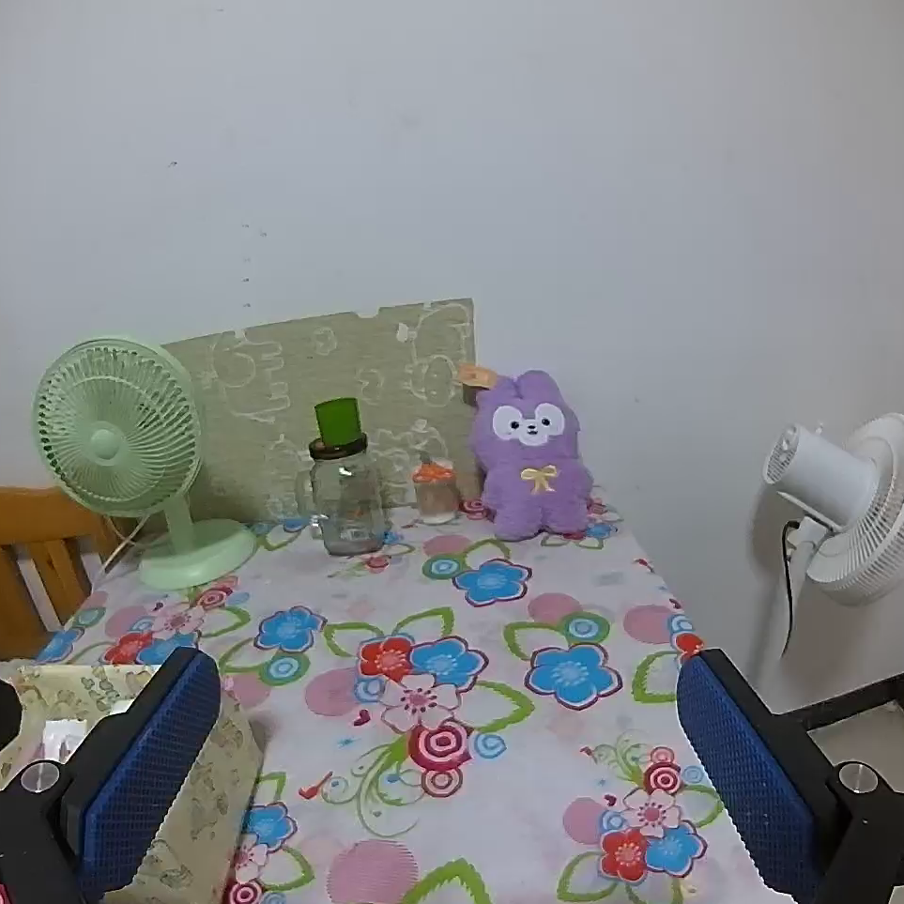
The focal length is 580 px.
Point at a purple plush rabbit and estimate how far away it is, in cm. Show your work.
Pixel: (537, 482)
Opposite edges: (482, 466), (576, 446)
Apparent size = √((576 − 482)² + (466 − 446)²) = 96 px
Physical size ≈ 11.9 cm
Distance from the camera = focal length × physical size ÷ apparent size = 580 × 11.9 ÷ 96 = 71.9 cm
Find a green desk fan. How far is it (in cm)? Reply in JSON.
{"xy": [114, 406], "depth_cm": 54.0}
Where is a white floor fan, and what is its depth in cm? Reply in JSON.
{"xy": [871, 498], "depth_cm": 63.3}
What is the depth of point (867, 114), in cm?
60.2
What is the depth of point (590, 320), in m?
0.747
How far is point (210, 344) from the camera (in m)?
0.741
